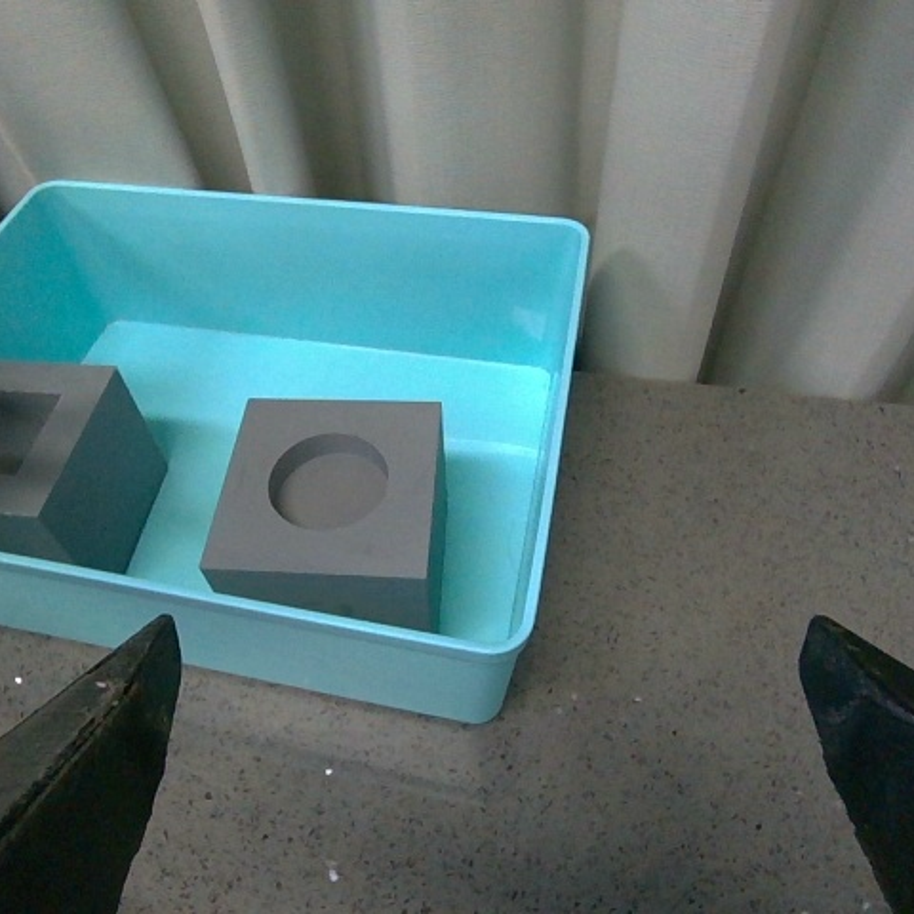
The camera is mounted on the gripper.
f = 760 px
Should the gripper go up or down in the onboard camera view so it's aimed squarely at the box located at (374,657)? down
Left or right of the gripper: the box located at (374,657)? left
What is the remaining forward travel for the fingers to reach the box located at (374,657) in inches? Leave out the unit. 5.1
